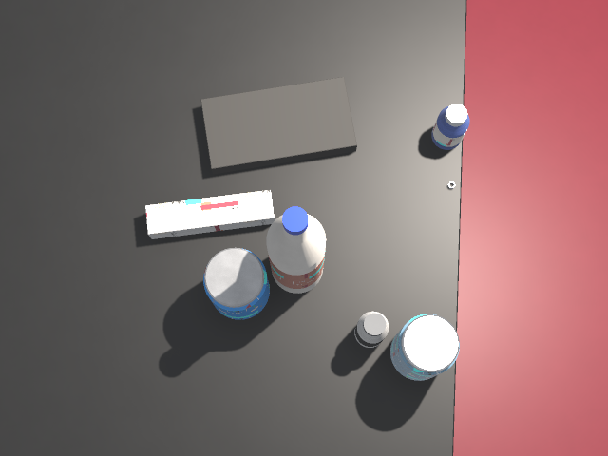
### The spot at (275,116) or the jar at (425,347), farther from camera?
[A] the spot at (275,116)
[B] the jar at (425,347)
A

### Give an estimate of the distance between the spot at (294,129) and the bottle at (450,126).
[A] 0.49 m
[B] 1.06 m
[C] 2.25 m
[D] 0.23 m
D

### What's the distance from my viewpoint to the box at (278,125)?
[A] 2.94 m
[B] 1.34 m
B

